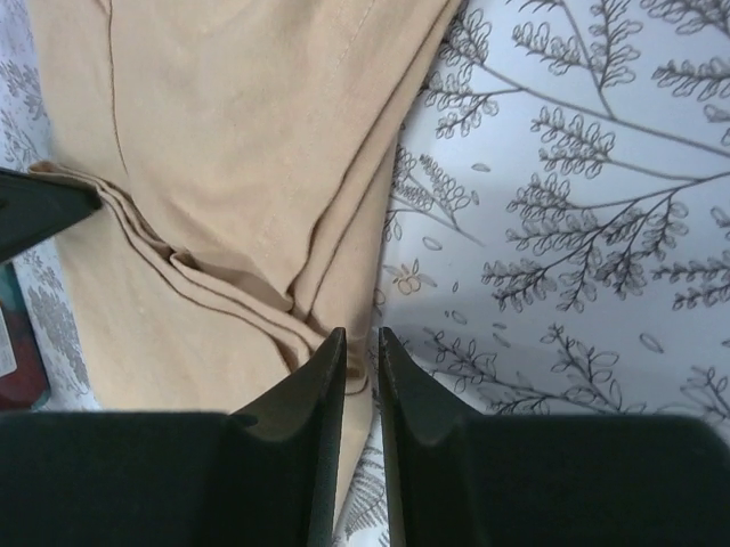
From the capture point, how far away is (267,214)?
0.543ft

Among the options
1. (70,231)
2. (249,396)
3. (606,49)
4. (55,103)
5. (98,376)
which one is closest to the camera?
(606,49)

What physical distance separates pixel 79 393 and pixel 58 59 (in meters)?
0.380

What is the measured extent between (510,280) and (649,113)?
50 millimetres

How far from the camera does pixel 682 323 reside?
0.099 m

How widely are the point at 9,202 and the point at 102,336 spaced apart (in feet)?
0.363

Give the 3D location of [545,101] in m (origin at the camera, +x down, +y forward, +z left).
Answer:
(-0.041, 0.102, -0.041)

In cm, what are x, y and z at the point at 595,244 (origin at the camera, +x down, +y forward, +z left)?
(-0.8, 10.5, -5.4)

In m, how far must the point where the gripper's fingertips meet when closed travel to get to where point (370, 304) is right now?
0.012

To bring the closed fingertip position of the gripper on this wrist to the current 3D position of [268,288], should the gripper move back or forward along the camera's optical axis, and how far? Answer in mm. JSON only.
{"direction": "forward", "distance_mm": 29}

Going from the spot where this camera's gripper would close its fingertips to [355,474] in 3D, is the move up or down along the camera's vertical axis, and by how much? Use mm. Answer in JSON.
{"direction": "down", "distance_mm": 68}

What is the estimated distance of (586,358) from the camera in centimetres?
11.5

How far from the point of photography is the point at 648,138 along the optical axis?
0.092m

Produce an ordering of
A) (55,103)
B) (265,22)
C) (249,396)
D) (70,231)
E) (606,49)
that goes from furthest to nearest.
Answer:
(70,231) > (55,103) > (249,396) > (265,22) > (606,49)

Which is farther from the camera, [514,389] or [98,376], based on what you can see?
[98,376]

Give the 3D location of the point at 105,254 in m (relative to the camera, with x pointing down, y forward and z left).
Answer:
(-0.014, 0.261, 0.153)

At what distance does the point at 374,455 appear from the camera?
18.4cm

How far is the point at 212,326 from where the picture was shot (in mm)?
206

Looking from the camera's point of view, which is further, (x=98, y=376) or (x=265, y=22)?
(x=98, y=376)

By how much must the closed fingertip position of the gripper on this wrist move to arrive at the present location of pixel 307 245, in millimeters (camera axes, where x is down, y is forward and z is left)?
(-31, 7, 19)

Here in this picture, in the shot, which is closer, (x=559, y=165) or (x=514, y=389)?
(x=559, y=165)

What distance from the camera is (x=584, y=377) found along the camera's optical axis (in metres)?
0.117

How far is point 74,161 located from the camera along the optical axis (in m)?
0.249

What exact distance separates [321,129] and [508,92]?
5.6 centimetres

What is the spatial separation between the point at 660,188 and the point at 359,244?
8.3cm

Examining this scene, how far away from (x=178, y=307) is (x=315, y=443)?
179 millimetres

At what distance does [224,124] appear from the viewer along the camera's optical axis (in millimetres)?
164
